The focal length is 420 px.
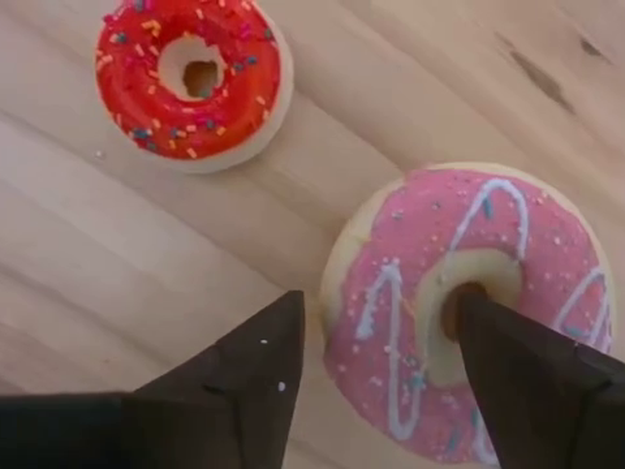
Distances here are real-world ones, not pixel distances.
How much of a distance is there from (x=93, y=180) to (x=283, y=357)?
0.278ft

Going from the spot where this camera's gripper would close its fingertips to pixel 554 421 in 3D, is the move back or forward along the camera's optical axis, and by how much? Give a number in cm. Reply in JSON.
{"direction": "back", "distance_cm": 4.3}

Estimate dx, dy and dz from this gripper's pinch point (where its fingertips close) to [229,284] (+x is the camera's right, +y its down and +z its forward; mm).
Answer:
(-45, -4, 22)

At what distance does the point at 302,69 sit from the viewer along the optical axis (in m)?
0.130

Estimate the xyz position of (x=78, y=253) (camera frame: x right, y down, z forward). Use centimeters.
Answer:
(-6.7, 0.5, 12.9)

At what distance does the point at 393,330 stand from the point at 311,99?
73 millimetres

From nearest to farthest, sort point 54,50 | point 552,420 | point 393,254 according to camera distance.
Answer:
1. point 552,420
2. point 393,254
3. point 54,50

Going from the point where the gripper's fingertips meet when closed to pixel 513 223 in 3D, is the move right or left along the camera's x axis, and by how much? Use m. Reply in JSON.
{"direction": "right", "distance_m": 0.032}

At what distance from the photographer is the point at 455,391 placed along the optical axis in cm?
10.6

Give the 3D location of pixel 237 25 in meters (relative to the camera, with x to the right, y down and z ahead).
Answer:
(-0.019, -0.053, 0.110)

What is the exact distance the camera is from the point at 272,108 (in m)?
0.115

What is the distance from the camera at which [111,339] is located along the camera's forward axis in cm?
12.9

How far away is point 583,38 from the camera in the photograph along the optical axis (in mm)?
133

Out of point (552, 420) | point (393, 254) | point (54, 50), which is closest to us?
point (552, 420)

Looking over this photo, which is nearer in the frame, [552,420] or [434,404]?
[552,420]

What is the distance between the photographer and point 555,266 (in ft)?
0.350

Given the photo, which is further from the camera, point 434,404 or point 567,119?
point 567,119

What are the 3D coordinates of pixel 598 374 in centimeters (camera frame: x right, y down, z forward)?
(4.4, 2.2, 6.1)

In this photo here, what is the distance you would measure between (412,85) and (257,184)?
0.188 ft

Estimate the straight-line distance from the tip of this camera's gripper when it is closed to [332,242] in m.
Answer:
0.032

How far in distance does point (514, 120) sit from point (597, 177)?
0.034 meters

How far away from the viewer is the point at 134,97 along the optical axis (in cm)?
11.0

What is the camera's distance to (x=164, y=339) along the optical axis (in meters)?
0.130

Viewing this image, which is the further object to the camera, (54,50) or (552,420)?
(54,50)

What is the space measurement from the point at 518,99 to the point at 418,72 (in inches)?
1.35

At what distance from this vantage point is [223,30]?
0.362 ft

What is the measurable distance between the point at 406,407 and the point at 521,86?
0.105 m
